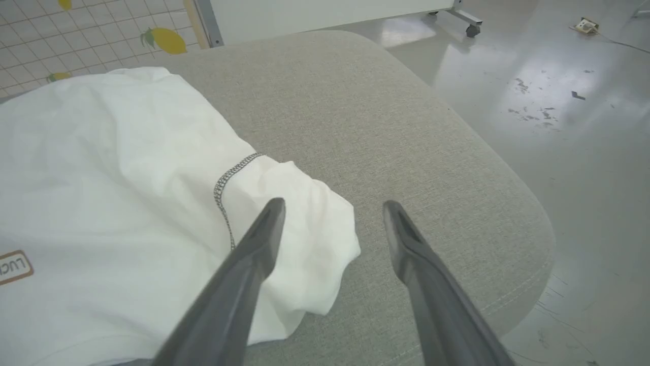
### Find the distance between point <386, 309> and the camera. I need it in centimeters. Format: JSON
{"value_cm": 17.7}

### Tell me how far it is between point <459, 262> and point <378, 299>. I need it in centimeters. Format: JSON
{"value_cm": 7.6}

### Give the depth of point <411, 20> relative to the camera. I need it in centimeters. Format: JSON
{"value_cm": 135.3}

### From where this photo was taken, how far away is point <459, 262>, in centimeters? Format: JSON
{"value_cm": 20.0}

### Looking at this photo, is point <378, 299> or point <242, 117> farther from where the picture was taken? Format: JSON
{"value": "point <242, 117>"}

### Point <565, 133> is how far from the camera, in centimeters? Format: JSON
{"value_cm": 81.3}

